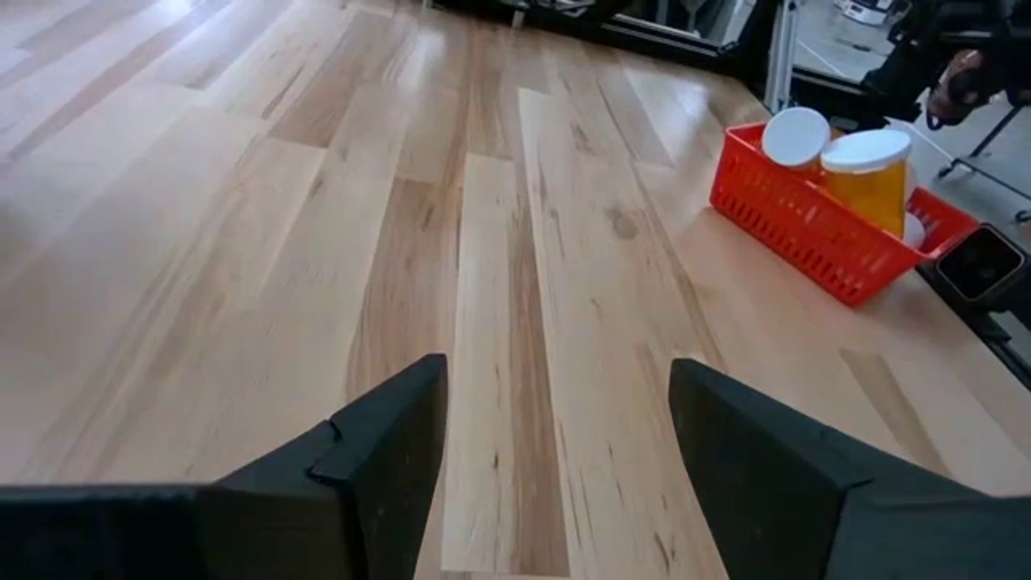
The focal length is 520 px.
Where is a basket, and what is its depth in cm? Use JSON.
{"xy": [770, 198], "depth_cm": 35.7}
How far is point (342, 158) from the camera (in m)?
0.327
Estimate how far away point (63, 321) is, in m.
0.199
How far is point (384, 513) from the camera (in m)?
0.069
